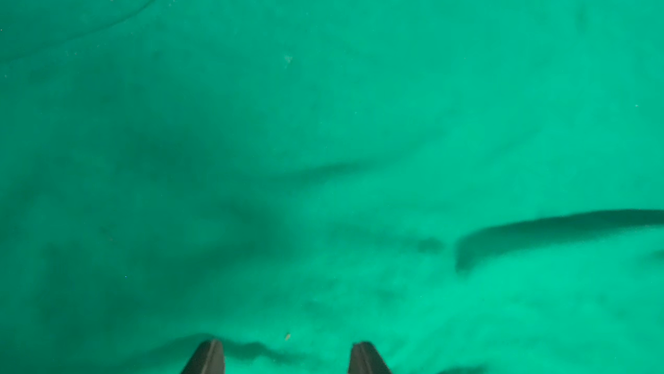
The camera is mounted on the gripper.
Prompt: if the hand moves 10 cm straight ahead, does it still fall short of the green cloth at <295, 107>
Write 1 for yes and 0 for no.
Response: 0

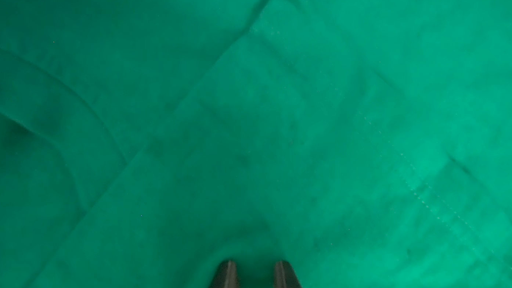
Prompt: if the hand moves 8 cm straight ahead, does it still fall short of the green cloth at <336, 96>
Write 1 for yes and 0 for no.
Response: 0

